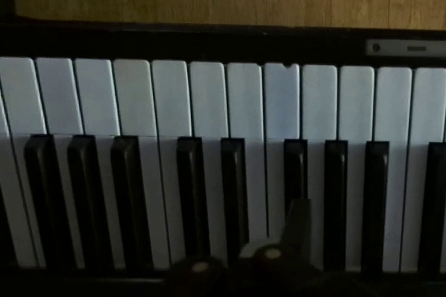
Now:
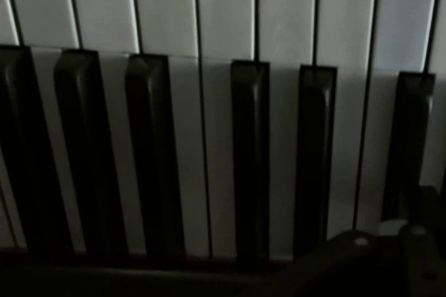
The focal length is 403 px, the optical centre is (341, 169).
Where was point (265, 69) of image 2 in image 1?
[198, 142]
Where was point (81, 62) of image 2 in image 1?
[84, 142]
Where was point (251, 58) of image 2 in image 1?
[190, 135]
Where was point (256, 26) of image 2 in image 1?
[192, 116]
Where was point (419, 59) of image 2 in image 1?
[295, 131]
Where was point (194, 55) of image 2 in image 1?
[154, 135]
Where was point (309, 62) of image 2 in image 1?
[226, 136]
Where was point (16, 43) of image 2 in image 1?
[44, 132]
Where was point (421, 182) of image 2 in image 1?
[309, 210]
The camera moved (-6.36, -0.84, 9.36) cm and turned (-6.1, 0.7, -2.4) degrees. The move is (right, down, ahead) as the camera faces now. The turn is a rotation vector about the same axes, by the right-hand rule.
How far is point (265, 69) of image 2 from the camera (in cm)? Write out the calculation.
Match in image 1: (198, 142)
Lens distortion: small
Corrected for the turn = (198, 142) rotated by (6.1, -0.7, 2.4) degrees = (193, 92)
Shift in x = 193 - 265 = -72 px
Pixels from centre = 193 - 341 = -148 px
Depth = (focal length * move right - pixels from centre * move ahead) / shift = (403 * (-6.36) - (-148) * 9.36) / (-72) = (-2563.08 - (-1385.28)) / (-72) = -1177.8 / (-72) = 16.4 cm
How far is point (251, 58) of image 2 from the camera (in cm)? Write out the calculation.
Match in image 1: (190, 135)
Lens distortion: small
Corrected for the turn = (190, 135) rotated by (6.1, -0.7, 2.4) degrees = (184, 84)
Shift in x = 184 - 251 = -67 px
Pixels from centre = 184 - 341 = -157 px
Depth = (focal length * move right - pixels from centre * move ahead) / shift = (403 * (-6.36) - (-157) * 9.36) / (-67) = (-2563.08 - (-1469.52)) / (-67) = -1093.56 / (-67) = 16.3 cm
